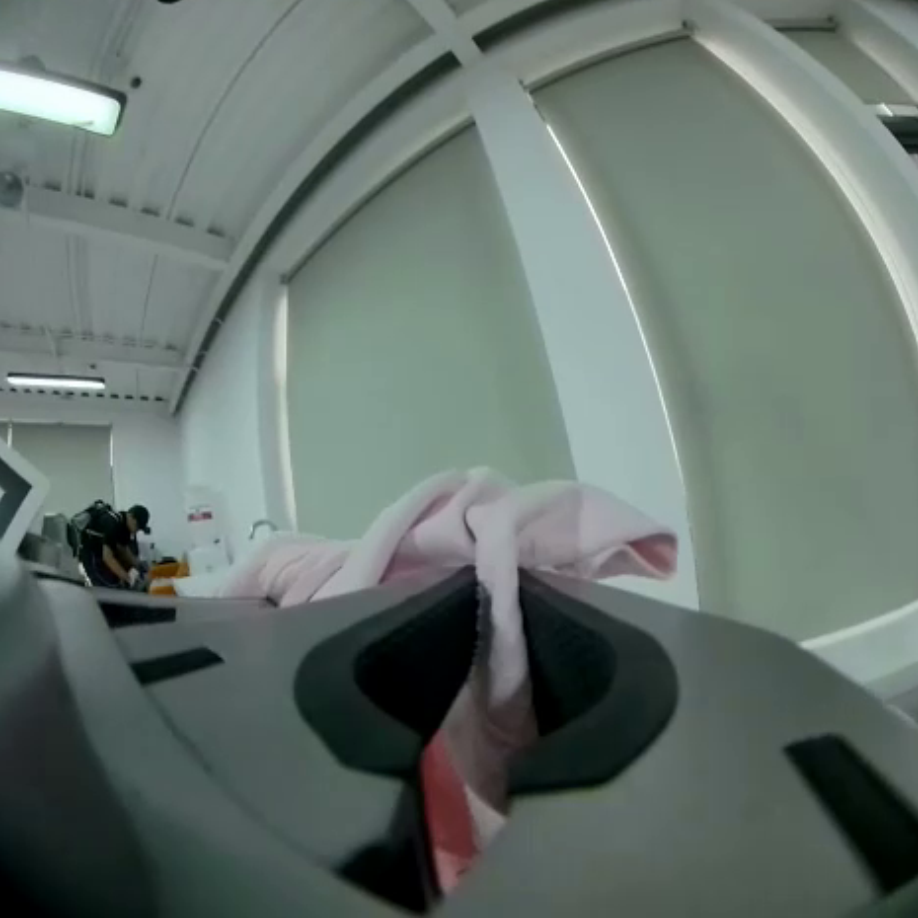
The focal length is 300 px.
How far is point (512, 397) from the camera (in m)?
0.879
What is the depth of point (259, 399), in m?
1.491
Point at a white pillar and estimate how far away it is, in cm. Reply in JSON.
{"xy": [599, 334], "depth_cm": 62.7}
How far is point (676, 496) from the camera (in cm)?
52.9
